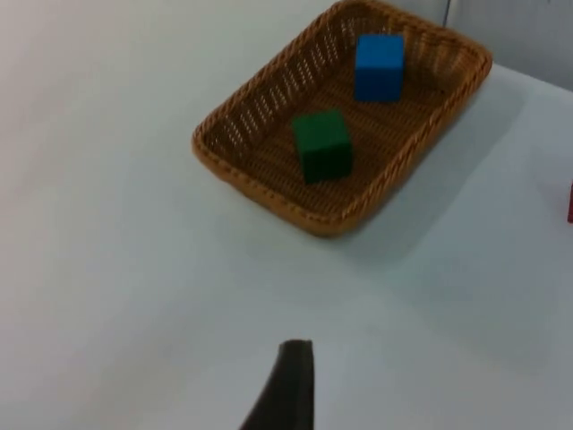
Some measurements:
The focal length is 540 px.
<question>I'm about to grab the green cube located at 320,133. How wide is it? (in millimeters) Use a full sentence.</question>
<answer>The green cube located at 320,133 measures 50 mm across.</answer>
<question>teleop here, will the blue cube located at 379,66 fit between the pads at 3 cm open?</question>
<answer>No</answer>
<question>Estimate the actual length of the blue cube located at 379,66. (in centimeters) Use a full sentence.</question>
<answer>Physically, the blue cube located at 379,66 is about 7.1 cm in length.</answer>
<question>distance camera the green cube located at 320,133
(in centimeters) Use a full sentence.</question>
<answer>Along the camera's viewing axis, the green cube located at 320,133 is 52.9 cm out.</answer>
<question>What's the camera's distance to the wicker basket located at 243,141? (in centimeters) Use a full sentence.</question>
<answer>The distance between the lens and the wicker basket located at 243,141 is 58.6 cm.</answer>
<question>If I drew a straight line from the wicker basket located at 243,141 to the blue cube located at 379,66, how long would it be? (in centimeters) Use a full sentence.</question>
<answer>In the real scene, the wicker basket located at 243,141 and the blue cube located at 379,66 are separated by 16.2 cm, point to point.</answer>
